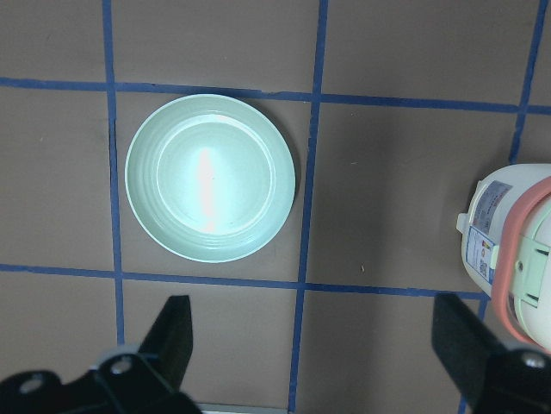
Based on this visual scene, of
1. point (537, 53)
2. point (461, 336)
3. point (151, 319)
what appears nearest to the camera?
point (461, 336)

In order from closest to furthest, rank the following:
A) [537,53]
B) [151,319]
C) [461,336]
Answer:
1. [461,336]
2. [537,53]
3. [151,319]

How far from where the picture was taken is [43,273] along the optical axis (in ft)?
1.702

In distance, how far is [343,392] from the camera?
53.9 cm

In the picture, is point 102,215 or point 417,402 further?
point 417,402

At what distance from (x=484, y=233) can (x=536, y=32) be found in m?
0.245

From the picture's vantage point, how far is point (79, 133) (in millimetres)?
485

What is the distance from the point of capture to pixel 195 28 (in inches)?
18.15

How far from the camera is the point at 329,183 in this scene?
19.28 inches

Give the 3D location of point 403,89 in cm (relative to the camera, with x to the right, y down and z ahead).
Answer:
(14.6, -13.7, 46.8)

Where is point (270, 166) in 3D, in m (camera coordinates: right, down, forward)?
(-0.010, -0.048, 0.483)

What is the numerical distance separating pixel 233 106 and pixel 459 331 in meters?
0.393

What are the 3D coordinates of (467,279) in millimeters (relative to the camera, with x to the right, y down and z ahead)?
(240, 94, 507)

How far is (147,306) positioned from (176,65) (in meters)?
0.306

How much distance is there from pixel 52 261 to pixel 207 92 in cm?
29.6

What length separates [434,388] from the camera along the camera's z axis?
53.4 centimetres

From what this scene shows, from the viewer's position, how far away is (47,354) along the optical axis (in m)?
0.540

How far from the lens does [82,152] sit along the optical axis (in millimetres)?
489

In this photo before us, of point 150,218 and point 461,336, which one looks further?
point 150,218

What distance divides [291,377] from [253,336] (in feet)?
0.253

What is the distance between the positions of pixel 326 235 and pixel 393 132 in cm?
14.9

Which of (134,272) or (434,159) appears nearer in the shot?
(434,159)

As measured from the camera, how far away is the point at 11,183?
498mm
